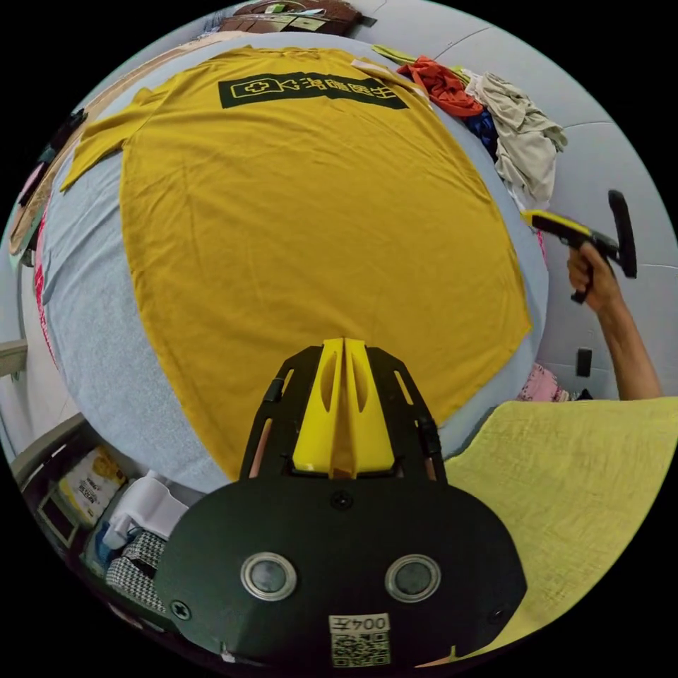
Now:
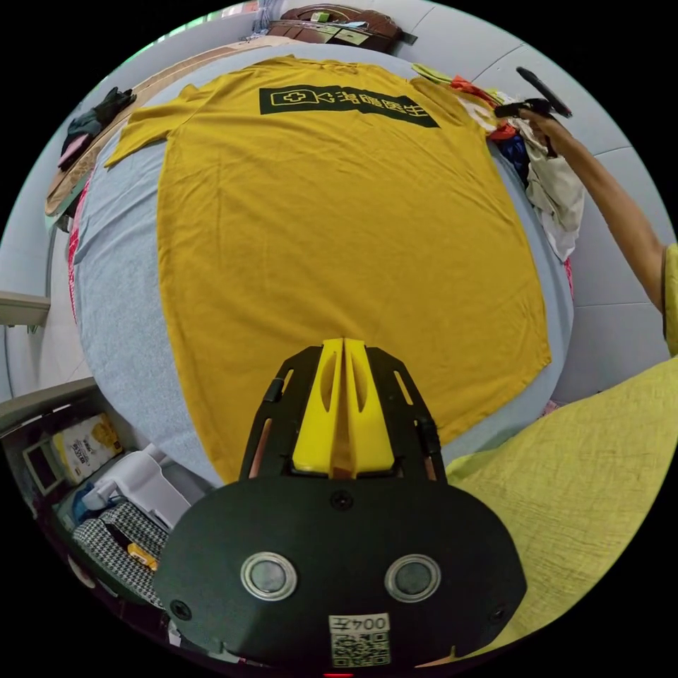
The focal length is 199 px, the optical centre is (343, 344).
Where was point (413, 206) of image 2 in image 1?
[393, 193]
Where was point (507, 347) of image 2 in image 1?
[492, 320]
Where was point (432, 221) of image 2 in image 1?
[413, 207]
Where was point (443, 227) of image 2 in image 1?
[423, 211]
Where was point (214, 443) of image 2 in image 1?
[233, 464]
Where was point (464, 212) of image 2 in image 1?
[441, 194]
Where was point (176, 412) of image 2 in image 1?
[187, 443]
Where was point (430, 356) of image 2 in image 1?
[425, 341]
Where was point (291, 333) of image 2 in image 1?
[292, 343]
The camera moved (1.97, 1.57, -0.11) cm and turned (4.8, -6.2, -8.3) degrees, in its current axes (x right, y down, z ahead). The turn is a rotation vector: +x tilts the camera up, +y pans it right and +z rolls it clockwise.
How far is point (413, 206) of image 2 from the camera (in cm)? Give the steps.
In image 1: (393, 193)
Lens distortion: too large to triangulate
Depth ≈ 19.5 cm
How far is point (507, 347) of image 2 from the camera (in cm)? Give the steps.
In image 1: (492, 320)
Lens distortion: too large to triangulate
Depth ≈ 24.0 cm
